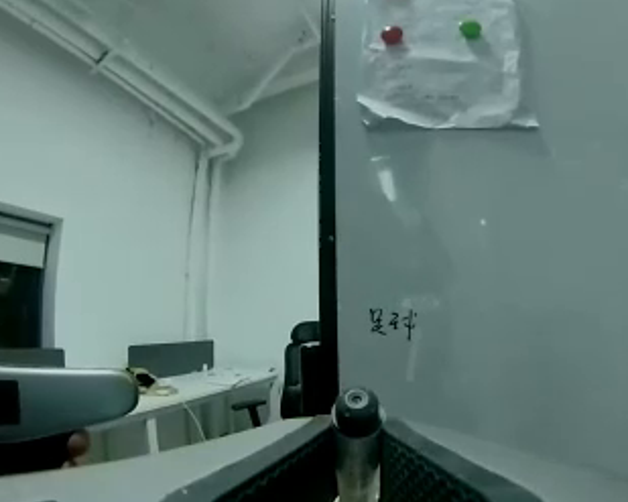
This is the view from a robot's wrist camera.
- Nearer to camera: pixel (155, 185), or pixel (250, 157)?
- pixel (155, 185)
- How far away from the viewer does pixel (295, 133) sit, in m?
- about 2.78 metres
- distance camera pixel (421, 322)
(in m)
- about 0.28 metres
- How far into the scene is pixel (541, 163), counting from the camera, in m?
- about 0.27 metres
- Find the real distance, not the image one, between pixel (250, 157) and pixel (255, 356). (in m)
- about 1.82 metres
- i need the depth for pixel (116, 332)
(in m)
- about 1.94 metres
- Checking: how far is pixel (541, 163) from pixel (116, 332), in m?
- about 2.41 metres
- Check whether the distance from the camera to pixel (255, 356) is below 6 metres. Reply YES or NO.
- YES
